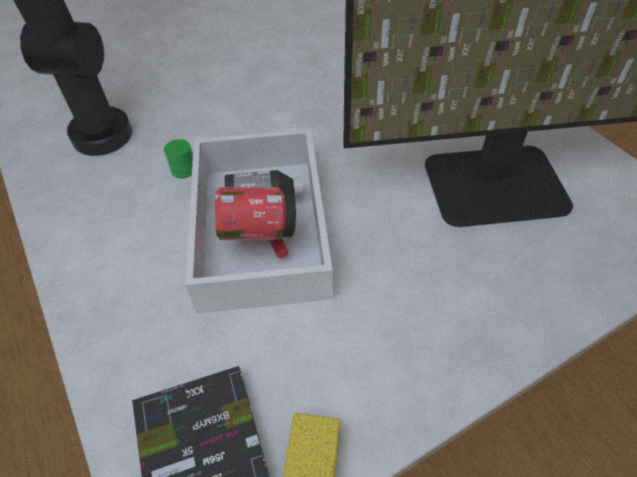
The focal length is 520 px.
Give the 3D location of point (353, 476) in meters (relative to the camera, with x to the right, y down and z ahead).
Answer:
(0.041, 0.282, 0.620)

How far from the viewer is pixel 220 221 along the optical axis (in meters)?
0.72

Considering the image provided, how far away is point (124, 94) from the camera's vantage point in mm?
1105

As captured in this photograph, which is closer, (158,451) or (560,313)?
(158,451)

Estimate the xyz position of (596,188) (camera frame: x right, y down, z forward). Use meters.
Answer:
(0.479, -0.086, 0.901)

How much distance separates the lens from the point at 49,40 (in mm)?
821

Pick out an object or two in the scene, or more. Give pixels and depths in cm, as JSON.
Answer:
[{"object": "cylinder", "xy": [179, 158], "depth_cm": 90.5}, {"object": "jar", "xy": [254, 213], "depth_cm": 72.8}, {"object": "monitor", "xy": [487, 91], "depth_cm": 74.5}]

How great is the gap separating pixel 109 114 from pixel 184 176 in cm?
19.1

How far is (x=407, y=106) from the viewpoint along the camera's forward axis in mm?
751

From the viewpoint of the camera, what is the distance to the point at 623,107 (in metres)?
0.80

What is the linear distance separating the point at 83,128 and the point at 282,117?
14.61 inches

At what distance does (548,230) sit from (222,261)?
524 mm

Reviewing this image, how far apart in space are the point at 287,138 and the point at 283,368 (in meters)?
0.40

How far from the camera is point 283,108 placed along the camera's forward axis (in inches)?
41.78

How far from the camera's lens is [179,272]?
2.664 feet

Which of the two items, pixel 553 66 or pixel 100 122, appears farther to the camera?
pixel 100 122

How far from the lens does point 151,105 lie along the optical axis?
3.538 ft
